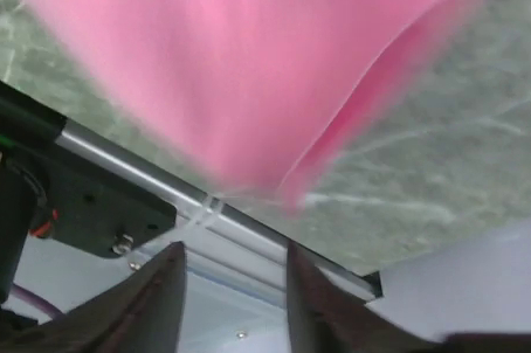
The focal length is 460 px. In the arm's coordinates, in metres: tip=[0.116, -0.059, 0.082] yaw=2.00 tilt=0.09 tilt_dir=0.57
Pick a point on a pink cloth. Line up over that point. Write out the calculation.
Pink cloth: pixel (256, 34)
Where the gripper would land: (235, 82)
Gap right in the picture ≈ 0.009 m
Gap up in the picture ≈ 0.024 m
Picture right, in the arm's axes = (cos(yaw), sin(yaw)) = (cos(2.00), sin(2.00)) = (-0.416, 0.909)
Picture up, in the arm's axes = (-sin(yaw), cos(yaw)) = (-0.909, -0.416)
Move = gap right × picture right + gap up × picture up = 0.009 × (-0.416, 0.909) + 0.024 × (-0.909, -0.416) = (-0.026, -0.002) m
Target = tip + move = (0.116, -0.059) + (-0.026, -0.002) = (0.090, -0.061) m
Distance to move = √((-0.026)² + (-0.002)²) = 0.026 m
Lined up before the move (within 0.02 m)? 0.026 ≥ 0.02, so no
